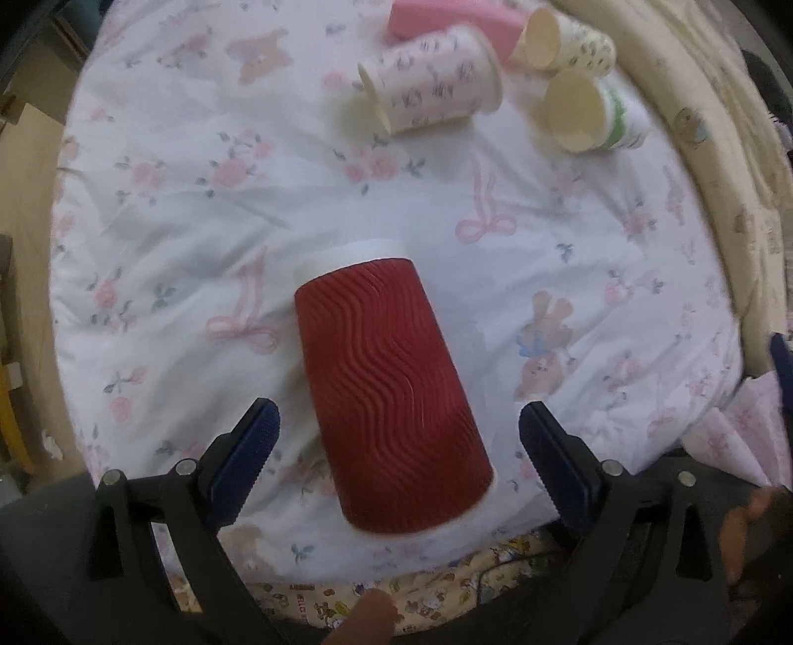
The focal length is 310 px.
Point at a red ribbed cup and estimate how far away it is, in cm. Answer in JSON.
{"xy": [387, 387], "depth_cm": 12.2}
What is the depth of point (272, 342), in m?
0.164
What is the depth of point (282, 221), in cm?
16.3
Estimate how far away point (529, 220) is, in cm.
19.4
